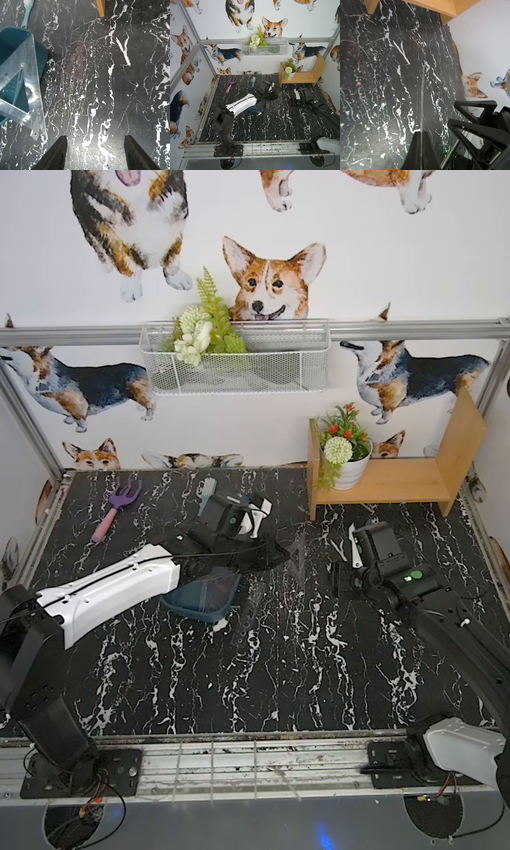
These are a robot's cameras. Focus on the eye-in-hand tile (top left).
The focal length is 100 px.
- For alignment with the teal tub at (3, 44), would you move the gripper left or right?
- left
- Left or right of the gripper: the reddish set square at (76, 63)?
- left
- Approach-axis distance from fingertips to the teal tub at (3, 44), please.
- 28.7 centimetres
- In the approach direction, what's the distance between the fingertips and the reddish set square at (76, 63)?
- 21.5 centimetres
